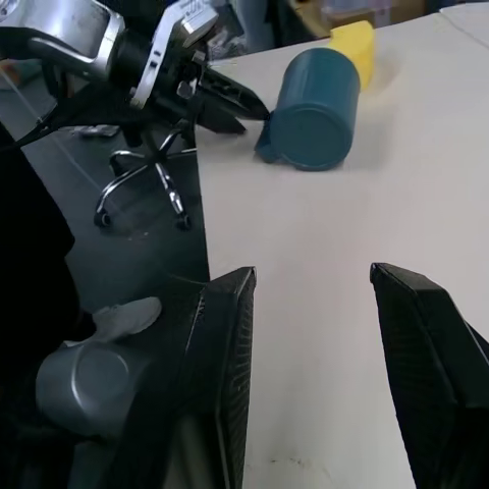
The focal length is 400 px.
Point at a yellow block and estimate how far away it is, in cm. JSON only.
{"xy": [355, 42], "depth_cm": 44.9}
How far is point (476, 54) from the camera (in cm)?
50.1
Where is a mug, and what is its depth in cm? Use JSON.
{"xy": [313, 108], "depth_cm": 32.8}
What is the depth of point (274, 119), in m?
0.34
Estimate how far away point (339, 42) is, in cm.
44.9
